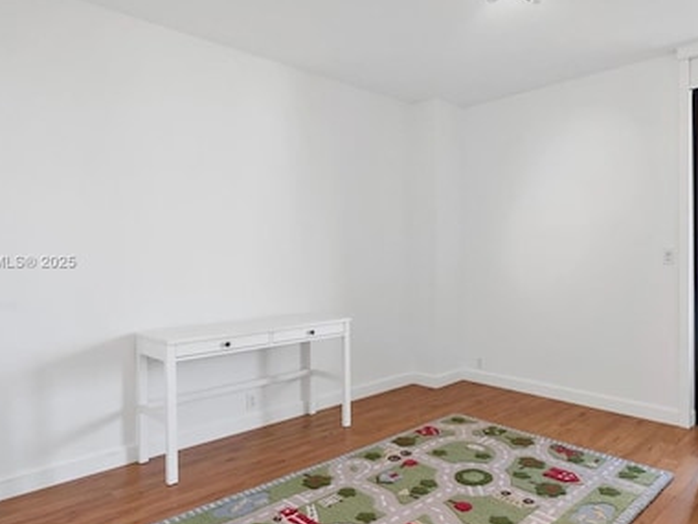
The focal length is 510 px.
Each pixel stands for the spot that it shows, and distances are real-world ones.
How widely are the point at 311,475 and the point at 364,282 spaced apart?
188cm

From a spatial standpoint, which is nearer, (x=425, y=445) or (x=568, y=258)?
(x=425, y=445)

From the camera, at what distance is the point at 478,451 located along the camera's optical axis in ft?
9.88

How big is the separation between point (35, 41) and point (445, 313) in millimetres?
3460

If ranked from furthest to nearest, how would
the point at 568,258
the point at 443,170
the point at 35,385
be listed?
the point at 443,170, the point at 568,258, the point at 35,385

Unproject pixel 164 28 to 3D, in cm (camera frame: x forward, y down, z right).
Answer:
(337, -143, -110)

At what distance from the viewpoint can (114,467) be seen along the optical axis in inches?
125

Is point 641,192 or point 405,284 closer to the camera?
point 641,192

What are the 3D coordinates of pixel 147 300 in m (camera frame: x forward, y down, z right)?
(3.33, 0.23, -1.18)

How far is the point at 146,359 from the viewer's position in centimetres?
326

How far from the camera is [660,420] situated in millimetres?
3361

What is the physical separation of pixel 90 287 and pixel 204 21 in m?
1.69

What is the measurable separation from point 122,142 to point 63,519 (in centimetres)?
199

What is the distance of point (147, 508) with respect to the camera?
2.66 m

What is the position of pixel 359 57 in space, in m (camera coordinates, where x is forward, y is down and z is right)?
(3.70, -1.46, 0.10)

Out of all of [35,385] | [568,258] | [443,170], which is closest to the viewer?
[35,385]

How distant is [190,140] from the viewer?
348cm

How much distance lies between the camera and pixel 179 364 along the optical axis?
336 centimetres

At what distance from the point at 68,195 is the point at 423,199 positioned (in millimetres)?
2753

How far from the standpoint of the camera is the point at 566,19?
2.90 m

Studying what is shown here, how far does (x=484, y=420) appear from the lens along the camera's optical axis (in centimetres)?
359

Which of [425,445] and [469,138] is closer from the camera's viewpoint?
[425,445]

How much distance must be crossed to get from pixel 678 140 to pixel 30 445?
4.33 m
